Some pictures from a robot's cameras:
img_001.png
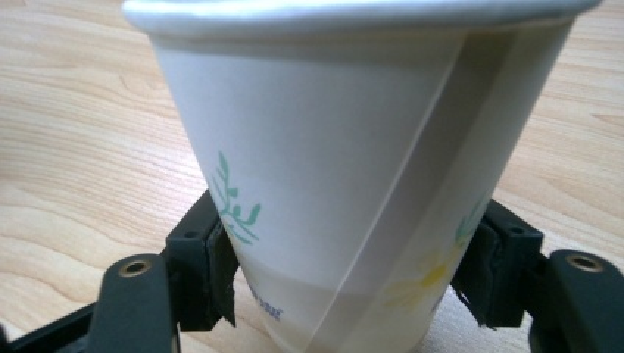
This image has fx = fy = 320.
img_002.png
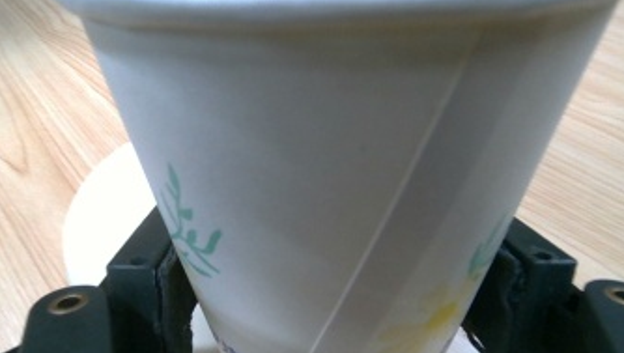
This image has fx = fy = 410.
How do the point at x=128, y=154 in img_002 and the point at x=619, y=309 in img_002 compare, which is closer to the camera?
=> The point at x=619, y=309 in img_002
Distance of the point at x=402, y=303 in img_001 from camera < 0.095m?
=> Yes
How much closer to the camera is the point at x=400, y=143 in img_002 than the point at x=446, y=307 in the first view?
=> 0.079m
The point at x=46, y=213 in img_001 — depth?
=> 0.157m
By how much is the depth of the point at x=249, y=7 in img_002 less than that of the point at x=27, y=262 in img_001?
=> 0.109m
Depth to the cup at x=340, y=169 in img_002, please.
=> 0.042m
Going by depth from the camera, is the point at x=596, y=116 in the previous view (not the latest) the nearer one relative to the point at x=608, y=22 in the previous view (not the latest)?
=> Yes
